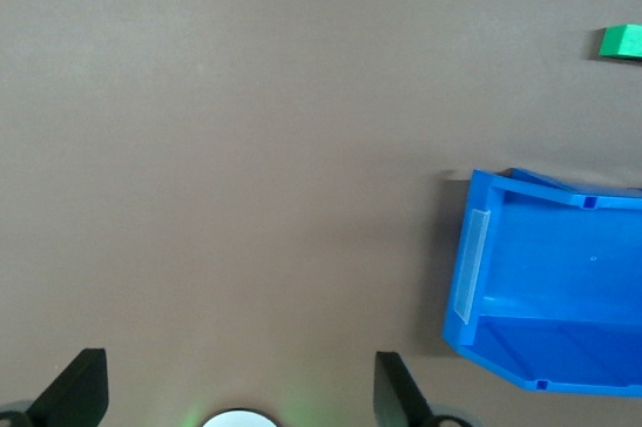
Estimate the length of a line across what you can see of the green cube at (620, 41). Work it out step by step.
True size ≈ 3.9 cm
Endpoints: (620, 25), (620, 58)
Size in pixels = 58 − 25 = 33 px
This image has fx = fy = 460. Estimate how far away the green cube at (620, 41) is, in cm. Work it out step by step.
Distance = focal length × true size / size in pixels = 460 × 3.9 / 33 = 54.4 cm
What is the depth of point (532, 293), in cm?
65.4
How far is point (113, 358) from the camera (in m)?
0.701
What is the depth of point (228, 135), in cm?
61.1
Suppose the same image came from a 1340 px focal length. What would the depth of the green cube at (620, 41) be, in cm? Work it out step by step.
Distance = focal length × true size / size in pixels = 1340 × 3.9 / 33 = 158.4 cm
